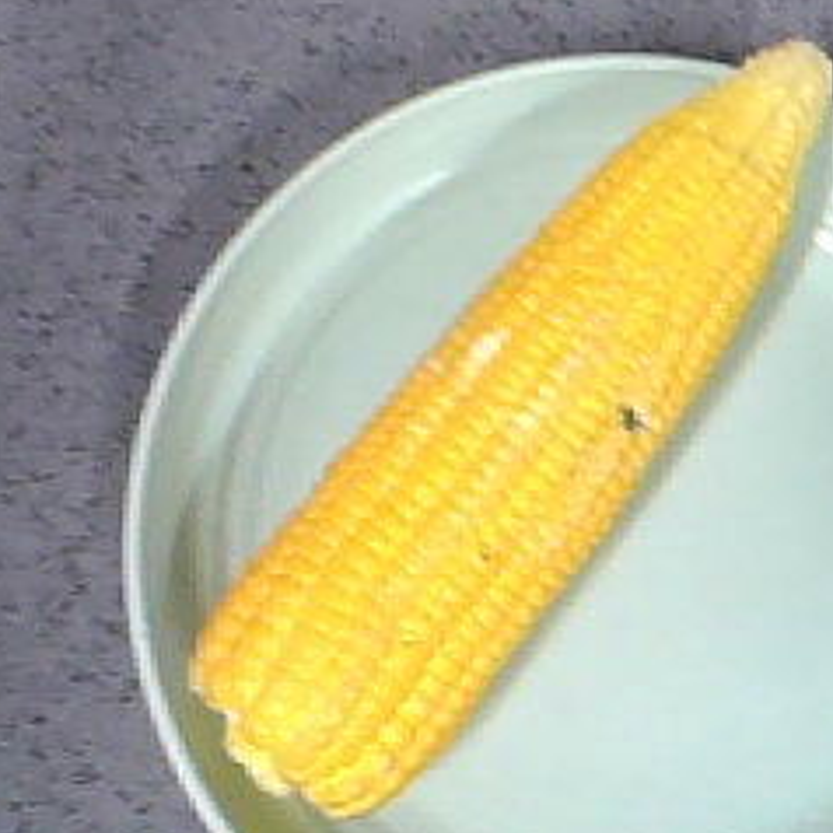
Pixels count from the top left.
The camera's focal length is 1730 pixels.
Input: Estimate the cob's real width, not how big it looks in the image. I need it in centimetres.
Output: 4.7 centimetres
Input: So how long's the cob? I need it in centimetres.
Output: 18.0 centimetres
Input: If I'm looking through this camera, how far away is the cob? I need it in centimetres.
Output: 31.9 centimetres
